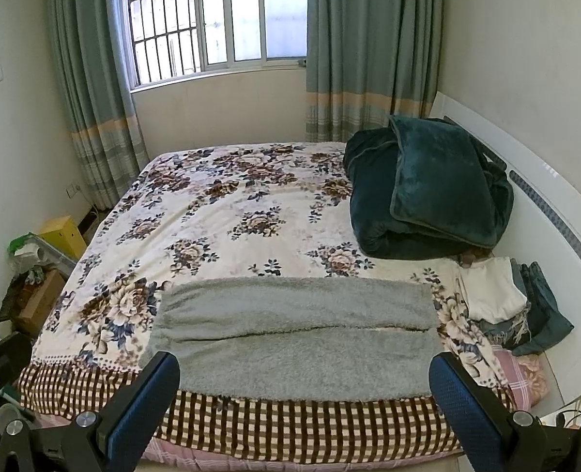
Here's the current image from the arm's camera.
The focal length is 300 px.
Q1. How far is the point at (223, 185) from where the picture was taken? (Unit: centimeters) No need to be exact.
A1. 149 centimeters

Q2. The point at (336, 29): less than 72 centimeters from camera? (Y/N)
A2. N

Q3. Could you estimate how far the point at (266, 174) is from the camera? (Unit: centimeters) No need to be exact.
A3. 154 centimeters

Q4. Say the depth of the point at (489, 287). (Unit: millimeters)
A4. 862 millimeters

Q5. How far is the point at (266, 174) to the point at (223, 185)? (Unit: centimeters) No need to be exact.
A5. 23 centimeters

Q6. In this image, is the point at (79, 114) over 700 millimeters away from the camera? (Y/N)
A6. Y

